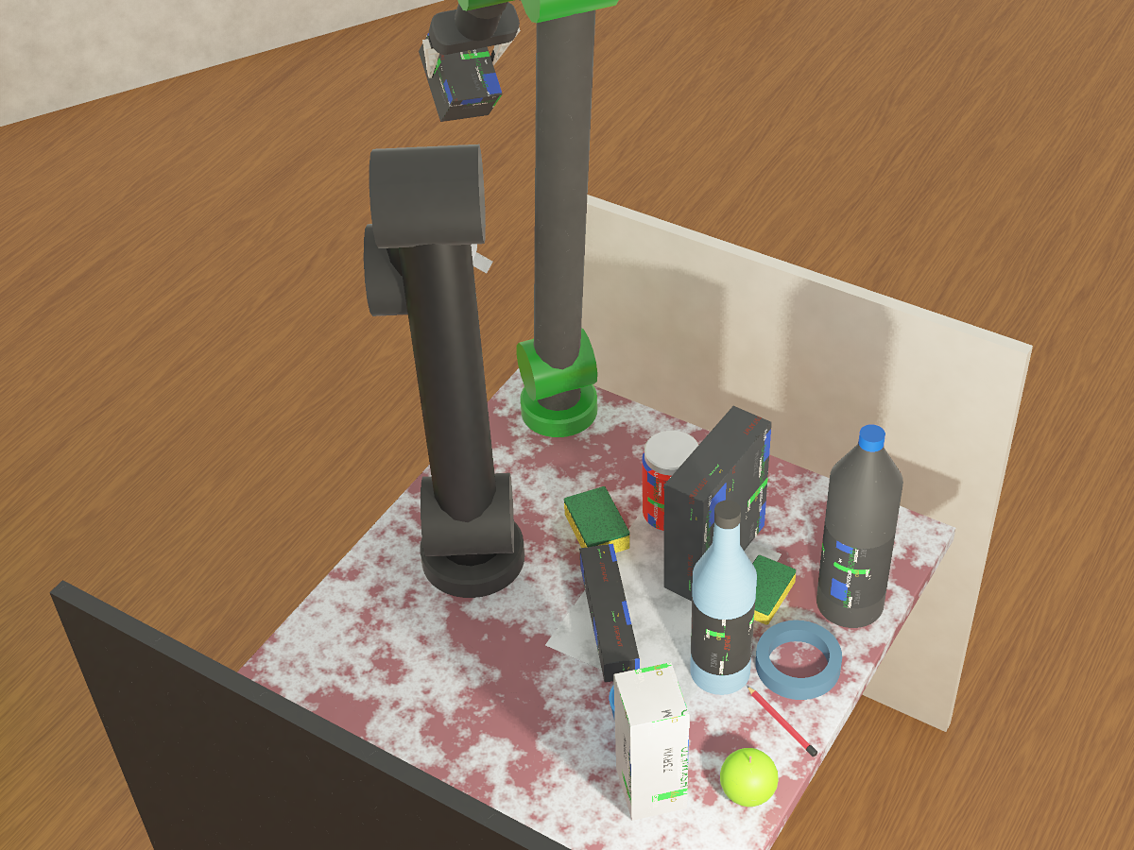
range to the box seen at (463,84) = 2.38 metres
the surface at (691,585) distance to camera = 2.12 metres
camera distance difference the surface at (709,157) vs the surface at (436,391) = 2.07 metres
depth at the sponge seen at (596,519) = 2.20 metres
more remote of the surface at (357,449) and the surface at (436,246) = the surface at (357,449)
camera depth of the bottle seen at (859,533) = 1.97 metres
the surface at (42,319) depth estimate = 3.64 metres
